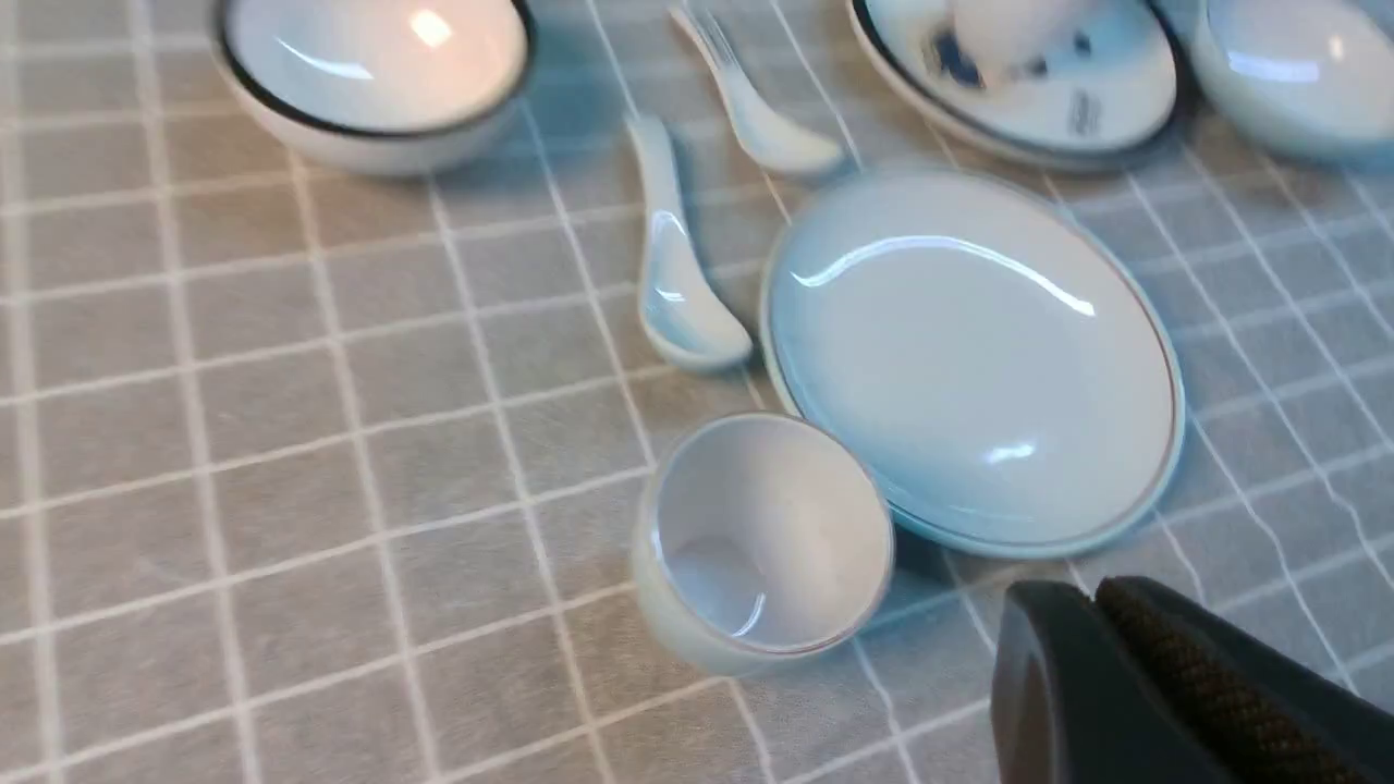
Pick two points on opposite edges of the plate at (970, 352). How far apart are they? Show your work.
Real size ≈ 18.1 cm
Edge pixels: (816, 199), (1138, 521)
Size in the image = √((1138 − 816)² + (521 − 199)²) = 455 px
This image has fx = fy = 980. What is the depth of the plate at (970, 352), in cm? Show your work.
Distance from the camera = focal length × real size ÷ size in the image = 980 × 18.1 ÷ 455 = 39.0 cm
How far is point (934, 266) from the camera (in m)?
0.429
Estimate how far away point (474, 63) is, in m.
0.388
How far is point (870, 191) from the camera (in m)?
0.427
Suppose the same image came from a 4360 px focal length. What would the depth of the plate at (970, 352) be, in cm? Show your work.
Distance from the camera = focal length × real size ÷ size in the image = 4360 × 18.1 ÷ 455 = 173.4 cm
